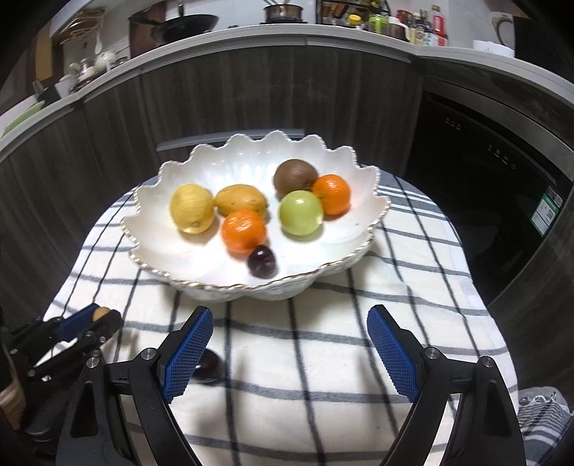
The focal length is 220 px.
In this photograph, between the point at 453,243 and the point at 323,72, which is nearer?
the point at 453,243

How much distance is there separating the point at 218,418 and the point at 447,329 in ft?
0.712

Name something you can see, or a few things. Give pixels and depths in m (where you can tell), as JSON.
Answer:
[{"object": "black appliance", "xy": [502, 200]}, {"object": "tan fruit", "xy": [102, 313]}, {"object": "checked cloth", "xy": [323, 358], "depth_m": 0.160}, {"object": "loose cherry", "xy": [208, 367], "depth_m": 0.134}, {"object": "bowl", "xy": [157, 229], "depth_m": 0.225}]

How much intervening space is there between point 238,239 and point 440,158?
65.3cm

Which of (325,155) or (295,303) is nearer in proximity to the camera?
(295,303)

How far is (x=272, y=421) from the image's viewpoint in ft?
0.404

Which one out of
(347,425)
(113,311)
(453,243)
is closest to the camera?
(347,425)

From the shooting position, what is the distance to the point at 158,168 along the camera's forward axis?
78.7 cm

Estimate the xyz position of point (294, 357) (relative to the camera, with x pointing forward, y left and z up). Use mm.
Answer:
(162, -5, -91)

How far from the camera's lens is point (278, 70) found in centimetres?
54.8

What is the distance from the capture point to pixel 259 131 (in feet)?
2.321

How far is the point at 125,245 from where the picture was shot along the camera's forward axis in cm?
25.0

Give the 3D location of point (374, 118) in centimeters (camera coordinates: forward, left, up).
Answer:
(65.5, -30.6, 45.0)

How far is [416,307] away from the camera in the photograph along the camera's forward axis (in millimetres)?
186

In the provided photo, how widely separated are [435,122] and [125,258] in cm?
82.6

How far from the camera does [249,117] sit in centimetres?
66.9

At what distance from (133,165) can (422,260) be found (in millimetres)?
1069

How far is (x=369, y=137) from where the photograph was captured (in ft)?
2.329
